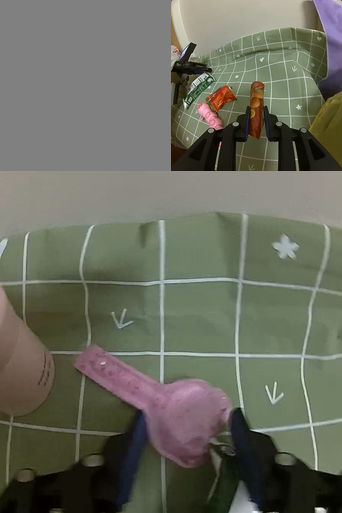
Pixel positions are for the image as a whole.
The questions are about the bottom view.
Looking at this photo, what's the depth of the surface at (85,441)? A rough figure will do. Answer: 109 millimetres.
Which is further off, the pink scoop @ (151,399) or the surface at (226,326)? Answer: The surface at (226,326).
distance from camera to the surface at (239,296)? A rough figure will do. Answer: 134 millimetres.
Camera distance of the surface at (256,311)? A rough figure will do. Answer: 138 millimetres.
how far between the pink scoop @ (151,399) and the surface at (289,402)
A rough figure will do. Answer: 84 millimetres.
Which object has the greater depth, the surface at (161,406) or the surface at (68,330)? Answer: The surface at (68,330).
